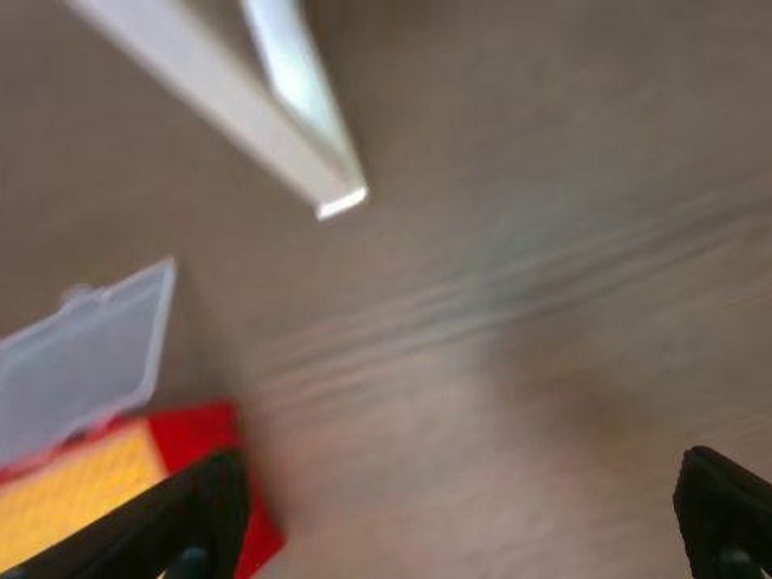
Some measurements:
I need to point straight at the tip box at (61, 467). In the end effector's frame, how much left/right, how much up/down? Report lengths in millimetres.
176 to the left and 101 down
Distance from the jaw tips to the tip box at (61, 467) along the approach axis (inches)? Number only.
3.5
